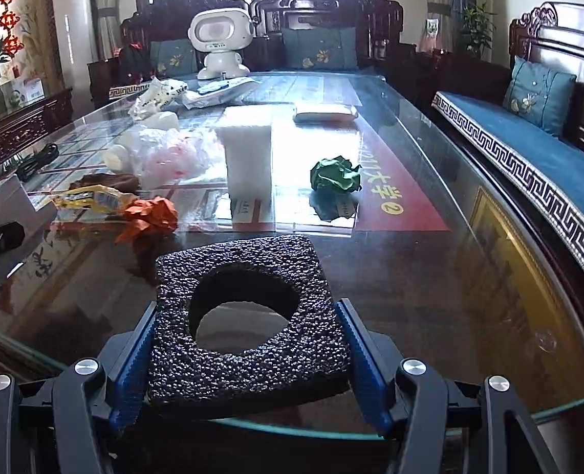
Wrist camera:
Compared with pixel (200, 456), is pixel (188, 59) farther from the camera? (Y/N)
Y

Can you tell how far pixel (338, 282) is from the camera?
24 centimetres

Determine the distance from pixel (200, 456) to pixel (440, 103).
164 centimetres

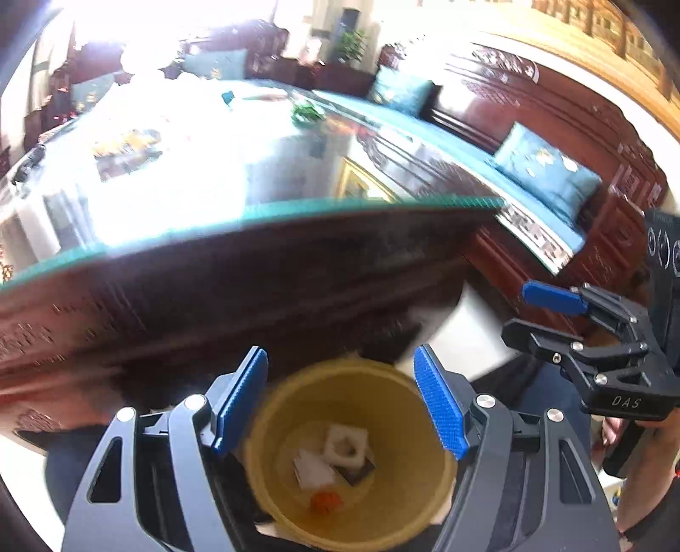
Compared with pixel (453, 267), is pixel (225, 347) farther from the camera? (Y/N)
N

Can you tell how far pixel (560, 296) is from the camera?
16 centimetres

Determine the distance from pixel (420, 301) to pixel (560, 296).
27 centimetres

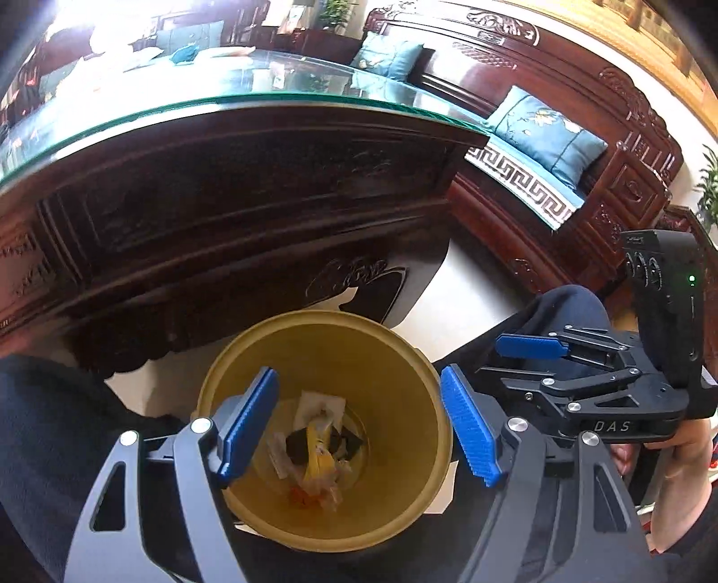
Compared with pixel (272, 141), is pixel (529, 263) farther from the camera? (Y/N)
Y

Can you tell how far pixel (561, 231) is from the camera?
55 centimetres

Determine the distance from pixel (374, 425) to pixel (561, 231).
64 centimetres

